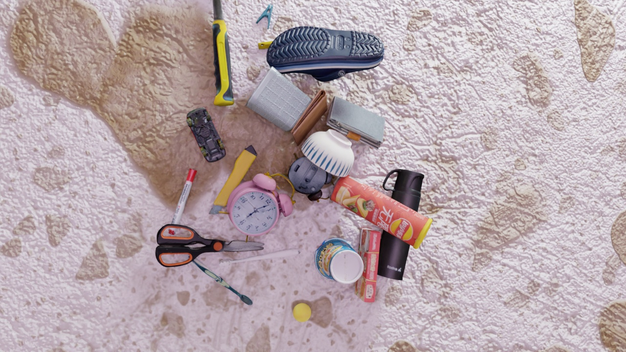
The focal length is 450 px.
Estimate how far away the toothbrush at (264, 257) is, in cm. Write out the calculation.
Edge pixels: (220, 264), (300, 251)
Physical size across the line of sight: about 17.7 cm
Size in pixels = sqrt((300 - 220)^2 + (264 - 251)^2) = 81 px
Distance from the camera = focal length * physical size / size in pixels = 450 * 17.7 / 81 = 98.3 cm
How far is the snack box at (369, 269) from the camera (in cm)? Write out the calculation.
Edge pixels: (370, 229), (364, 301)
Physical size across the line of sight: about 16.1 cm
Size in pixels = sqrt((370 - 364)^2 + (301 - 229)^2) = 72 px
Distance from the camera = focal length * physical size / size in pixels = 450 * 16.1 / 72 = 100.6 cm
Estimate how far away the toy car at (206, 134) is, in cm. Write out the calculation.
Edge pixels: (194, 109), (218, 160)
Physical size across the line of sight: about 12.0 cm
Size in pixels = sqrt((218 - 194)^2 + (160 - 109)^2) = 56 px
Distance from the camera = focal length * physical size / size in pixels = 450 * 12.0 / 56 = 96.4 cm
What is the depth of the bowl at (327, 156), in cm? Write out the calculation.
Edge pixels: (307, 137), (352, 166)
Physical size across the line of sight: about 11.3 cm
Size in pixels = sqrt((352 - 307)^2 + (166 - 137)^2) = 54 px
Distance from the camera = focal length * physical size / size in pixels = 450 * 11.3 / 54 = 94.2 cm
